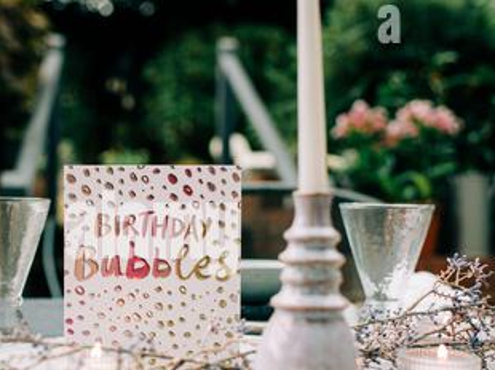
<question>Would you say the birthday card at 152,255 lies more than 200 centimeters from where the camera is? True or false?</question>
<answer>false</answer>
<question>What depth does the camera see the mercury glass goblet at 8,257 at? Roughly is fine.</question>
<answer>It's 109 centimeters away.</answer>
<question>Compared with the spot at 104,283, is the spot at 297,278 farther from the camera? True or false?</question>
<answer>false</answer>
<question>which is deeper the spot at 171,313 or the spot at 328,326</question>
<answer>Probably the spot at 171,313.</answer>
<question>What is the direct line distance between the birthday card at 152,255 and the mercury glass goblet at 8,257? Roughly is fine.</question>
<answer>That's roughly 15 centimeters.</answer>
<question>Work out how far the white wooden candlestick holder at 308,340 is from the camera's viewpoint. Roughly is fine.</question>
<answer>Roughly 82 centimeters.</answer>
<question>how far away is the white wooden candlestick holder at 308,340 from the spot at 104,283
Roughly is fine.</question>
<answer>It comes to 27 centimeters.</answer>
